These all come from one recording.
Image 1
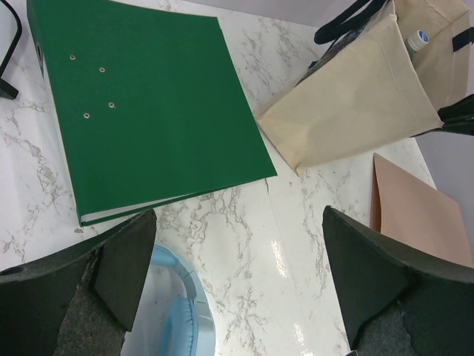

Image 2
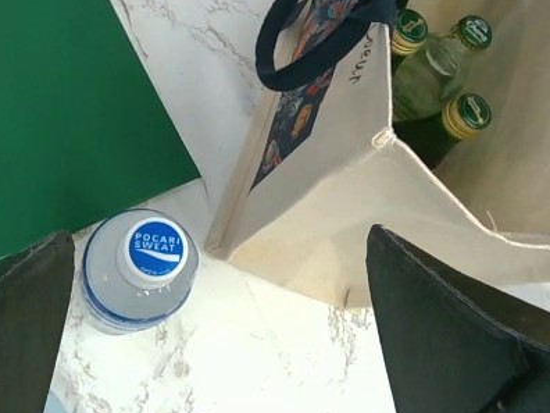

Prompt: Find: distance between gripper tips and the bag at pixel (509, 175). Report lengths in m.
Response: 0.260

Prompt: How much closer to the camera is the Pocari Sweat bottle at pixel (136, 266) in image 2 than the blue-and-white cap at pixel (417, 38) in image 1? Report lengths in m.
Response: 0.191

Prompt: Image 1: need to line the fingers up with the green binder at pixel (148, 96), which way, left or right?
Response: left

